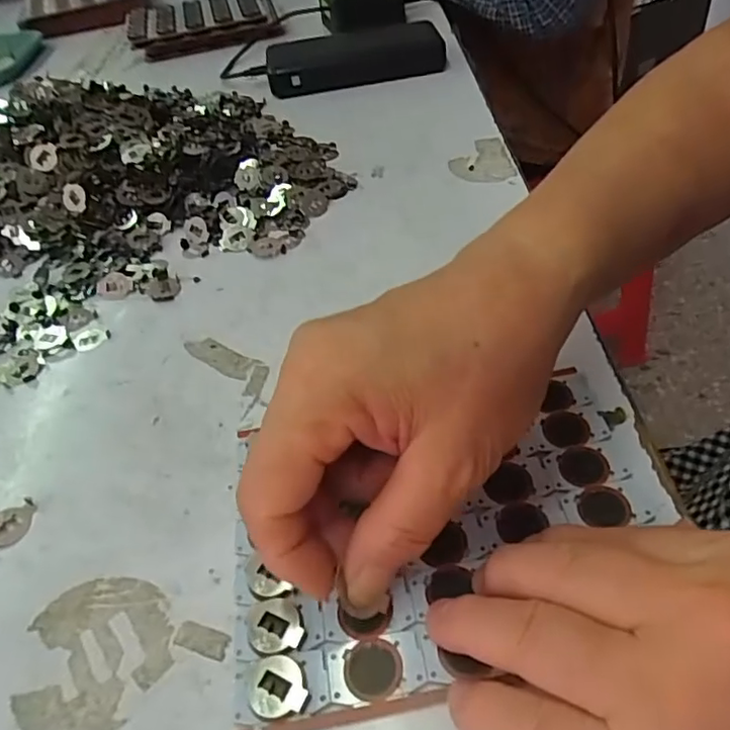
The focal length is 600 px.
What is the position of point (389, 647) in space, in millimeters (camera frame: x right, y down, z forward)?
(8, 90, 195)

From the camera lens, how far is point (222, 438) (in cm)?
26.7

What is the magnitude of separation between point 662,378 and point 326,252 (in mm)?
1081

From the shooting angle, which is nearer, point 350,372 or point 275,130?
point 350,372

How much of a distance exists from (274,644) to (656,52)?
2.155m

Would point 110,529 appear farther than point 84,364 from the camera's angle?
No

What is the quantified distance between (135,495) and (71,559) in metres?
0.032

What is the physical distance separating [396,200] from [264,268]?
0.332 ft

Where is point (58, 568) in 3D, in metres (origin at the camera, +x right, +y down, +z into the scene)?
(-0.115, 0.077, 0.232)

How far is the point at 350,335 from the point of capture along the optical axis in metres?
0.175

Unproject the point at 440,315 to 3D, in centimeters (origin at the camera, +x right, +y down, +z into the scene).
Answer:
(2.2, -1.4, 17.1)

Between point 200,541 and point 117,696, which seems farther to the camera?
point 200,541

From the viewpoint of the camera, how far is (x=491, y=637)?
165mm

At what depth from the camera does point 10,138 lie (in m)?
0.388

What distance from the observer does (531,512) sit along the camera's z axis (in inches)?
8.65

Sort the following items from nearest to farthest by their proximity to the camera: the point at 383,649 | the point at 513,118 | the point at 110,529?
the point at 383,649
the point at 110,529
the point at 513,118

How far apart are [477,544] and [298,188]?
265mm

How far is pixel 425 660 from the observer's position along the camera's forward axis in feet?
0.624

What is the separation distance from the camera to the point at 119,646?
0.684 ft

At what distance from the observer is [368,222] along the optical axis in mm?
373

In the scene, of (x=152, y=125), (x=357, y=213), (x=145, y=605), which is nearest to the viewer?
(x=145, y=605)

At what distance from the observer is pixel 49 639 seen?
0.214 metres
